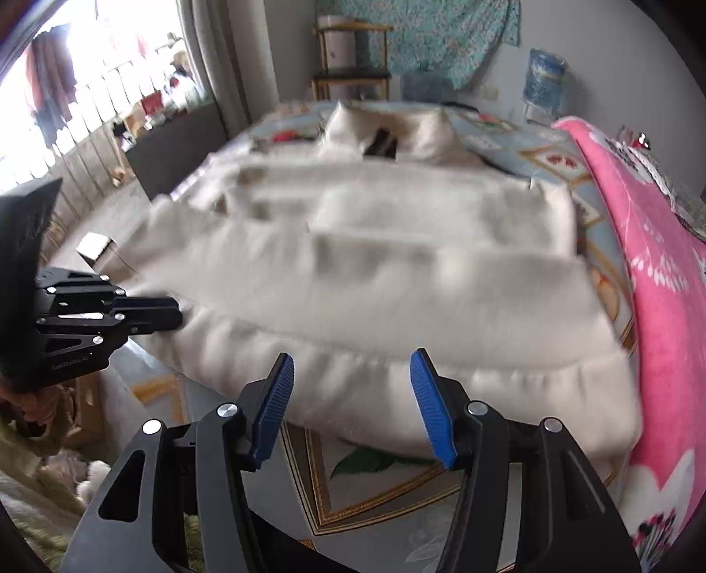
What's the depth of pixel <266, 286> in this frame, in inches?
I'd estimate 7.5 inches.

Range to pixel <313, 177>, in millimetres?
It's about 289 millimetres away.

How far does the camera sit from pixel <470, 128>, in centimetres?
Roughly 41.7 centimetres from the viewpoint.

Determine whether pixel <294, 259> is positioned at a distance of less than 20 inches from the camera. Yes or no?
yes

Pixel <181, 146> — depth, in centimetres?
Approximately 110.9 centimetres.

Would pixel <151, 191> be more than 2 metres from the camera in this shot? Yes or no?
no

